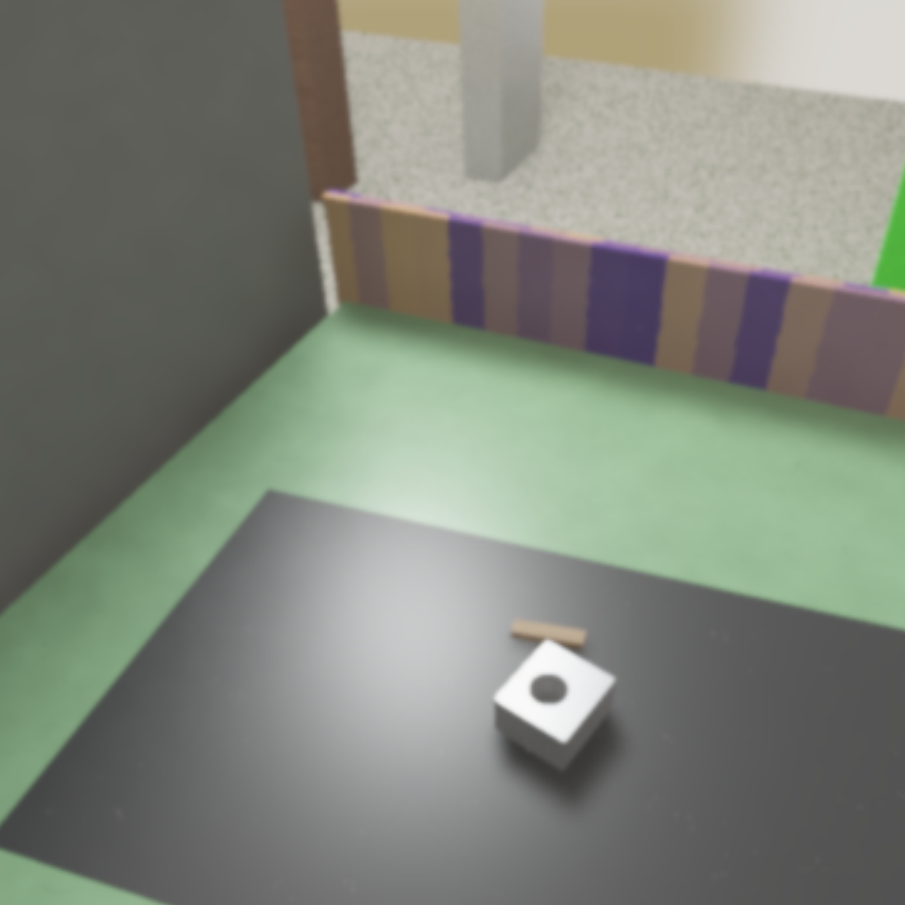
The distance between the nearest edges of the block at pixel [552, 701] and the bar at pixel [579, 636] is 1.1 in.
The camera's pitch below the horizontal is 38°.
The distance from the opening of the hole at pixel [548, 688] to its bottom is 1.0 in.
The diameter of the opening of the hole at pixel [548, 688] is 1.2 in.
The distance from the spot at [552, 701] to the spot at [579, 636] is 2.8 in.
